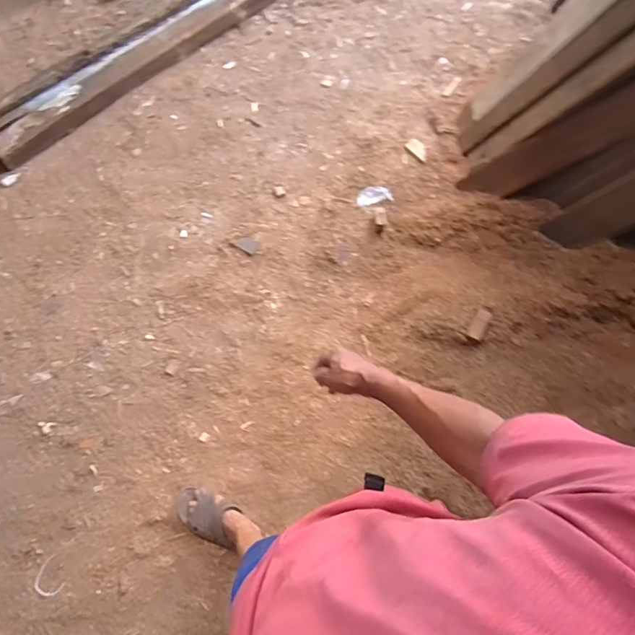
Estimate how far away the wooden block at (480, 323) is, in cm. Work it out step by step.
Endpoints: (486, 308), (472, 340)
Real span ~ 12.0 cm
Apparent span = sqrt((486 - 472)**2 + (340 - 308)**2) = 35 px
Focal length ~ 460 px
Depth = focal length * real span / apparent span = 460 * 12.0 / 35 = 157.7 cm
